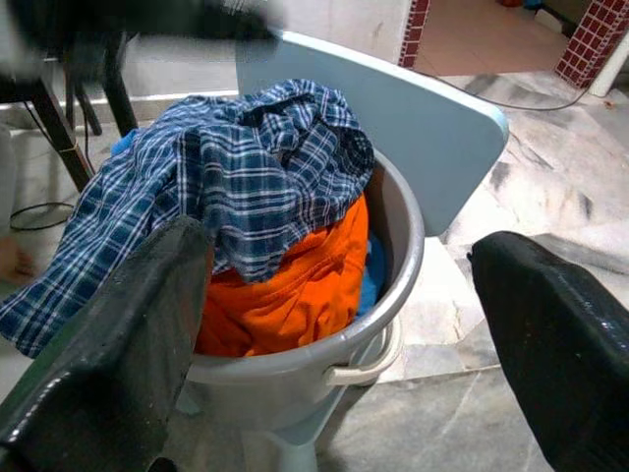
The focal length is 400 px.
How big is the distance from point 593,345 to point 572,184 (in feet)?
5.241

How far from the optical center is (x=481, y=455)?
2.682ft

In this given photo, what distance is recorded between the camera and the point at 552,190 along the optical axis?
53.39 inches

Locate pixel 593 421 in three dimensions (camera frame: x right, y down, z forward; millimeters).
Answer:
(45, 30, 62)

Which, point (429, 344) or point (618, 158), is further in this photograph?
point (618, 158)

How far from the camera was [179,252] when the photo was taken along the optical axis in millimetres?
80

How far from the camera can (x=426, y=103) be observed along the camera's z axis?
0.462 metres

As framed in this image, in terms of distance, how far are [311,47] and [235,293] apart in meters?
0.349

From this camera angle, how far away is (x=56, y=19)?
6.61 inches

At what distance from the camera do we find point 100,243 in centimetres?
27.7

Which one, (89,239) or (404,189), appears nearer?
(89,239)

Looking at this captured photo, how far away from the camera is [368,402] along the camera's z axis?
2.903 feet

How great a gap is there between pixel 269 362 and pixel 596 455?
24.1 cm

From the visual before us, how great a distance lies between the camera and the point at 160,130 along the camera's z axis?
371 millimetres

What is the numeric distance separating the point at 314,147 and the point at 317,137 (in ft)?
0.047

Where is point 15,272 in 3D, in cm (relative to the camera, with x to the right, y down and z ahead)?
(-77.4, 10.4, 102.8)

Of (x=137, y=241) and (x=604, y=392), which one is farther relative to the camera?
(x=137, y=241)

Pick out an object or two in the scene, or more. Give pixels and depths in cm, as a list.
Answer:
- grey bucket (393,257): 43.0 cm
- blue plaid shirt (257,167): 30.7 cm
